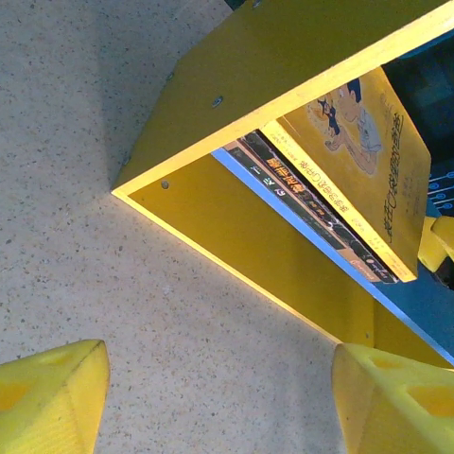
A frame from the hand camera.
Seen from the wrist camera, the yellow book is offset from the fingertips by 10 cm right.
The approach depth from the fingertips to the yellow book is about 21 cm.
